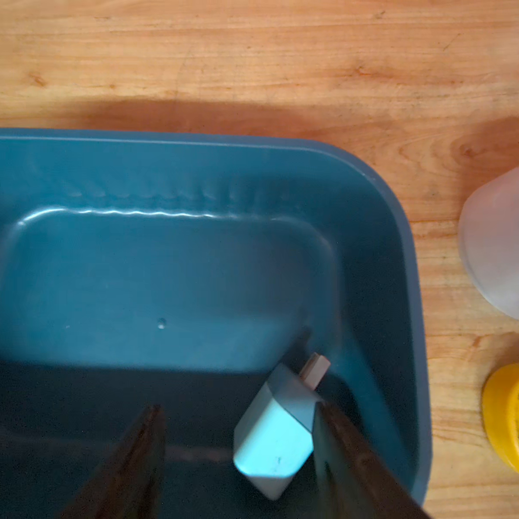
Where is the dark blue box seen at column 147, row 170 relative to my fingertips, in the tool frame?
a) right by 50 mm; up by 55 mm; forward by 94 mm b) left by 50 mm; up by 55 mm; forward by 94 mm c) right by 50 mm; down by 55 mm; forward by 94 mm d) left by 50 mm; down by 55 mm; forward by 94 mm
b
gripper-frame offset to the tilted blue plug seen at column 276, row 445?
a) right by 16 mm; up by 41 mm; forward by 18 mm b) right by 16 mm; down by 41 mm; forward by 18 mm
b
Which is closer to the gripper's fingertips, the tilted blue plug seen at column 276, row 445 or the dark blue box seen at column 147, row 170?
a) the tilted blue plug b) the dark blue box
a
